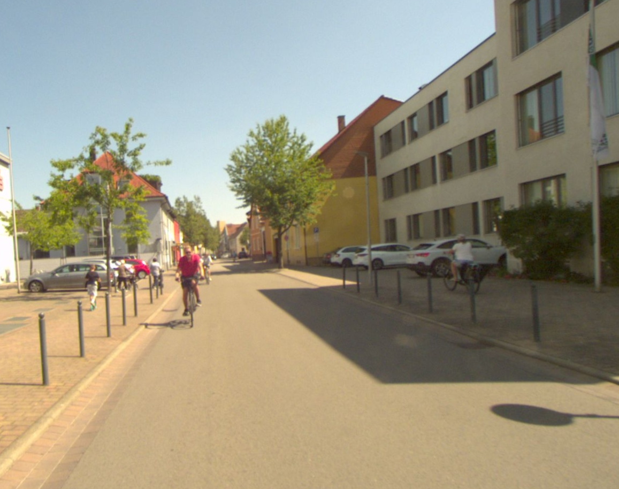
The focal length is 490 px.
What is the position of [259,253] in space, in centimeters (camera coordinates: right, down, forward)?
(-809, 138, 7119)

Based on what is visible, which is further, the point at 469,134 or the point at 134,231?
the point at 134,231

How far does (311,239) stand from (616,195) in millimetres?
27991

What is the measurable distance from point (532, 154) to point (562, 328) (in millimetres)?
10847

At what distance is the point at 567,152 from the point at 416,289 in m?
6.15

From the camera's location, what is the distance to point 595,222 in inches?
552

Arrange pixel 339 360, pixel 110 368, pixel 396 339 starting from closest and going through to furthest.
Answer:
1. pixel 110 368
2. pixel 339 360
3. pixel 396 339

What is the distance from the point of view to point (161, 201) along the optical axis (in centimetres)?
4524

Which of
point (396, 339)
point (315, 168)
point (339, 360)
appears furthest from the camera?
point (315, 168)

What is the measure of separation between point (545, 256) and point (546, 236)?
828 mm

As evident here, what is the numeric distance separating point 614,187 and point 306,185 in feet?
76.6

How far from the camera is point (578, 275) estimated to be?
704 inches

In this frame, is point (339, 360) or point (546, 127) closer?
point (339, 360)

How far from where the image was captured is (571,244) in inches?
643

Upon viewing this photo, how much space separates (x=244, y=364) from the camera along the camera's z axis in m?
7.58

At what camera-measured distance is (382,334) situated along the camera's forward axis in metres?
10.5

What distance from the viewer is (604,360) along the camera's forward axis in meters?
7.89

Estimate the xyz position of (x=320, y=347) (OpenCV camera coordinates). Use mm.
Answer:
(64, 1832, 8922)

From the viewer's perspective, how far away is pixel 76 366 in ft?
22.6

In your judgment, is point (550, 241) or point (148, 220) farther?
point (148, 220)

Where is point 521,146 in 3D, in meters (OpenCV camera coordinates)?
(7.15, -3.48, 20.44)

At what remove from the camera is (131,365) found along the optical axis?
7.40m

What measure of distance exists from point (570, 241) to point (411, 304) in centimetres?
526
